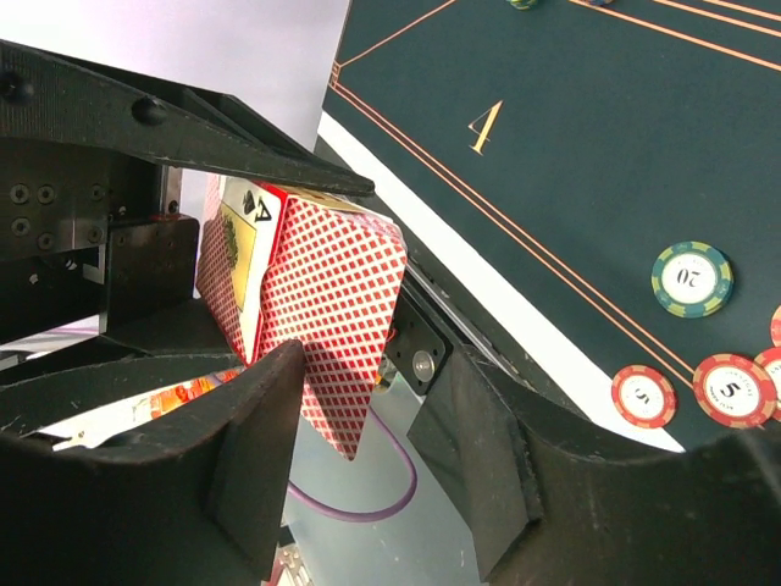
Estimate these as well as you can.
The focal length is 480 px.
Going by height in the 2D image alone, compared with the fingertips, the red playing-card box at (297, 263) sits higher.
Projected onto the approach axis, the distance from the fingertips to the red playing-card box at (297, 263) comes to 0.018 m.
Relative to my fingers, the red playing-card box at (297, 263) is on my left.
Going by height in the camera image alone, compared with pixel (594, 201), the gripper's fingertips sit lower.
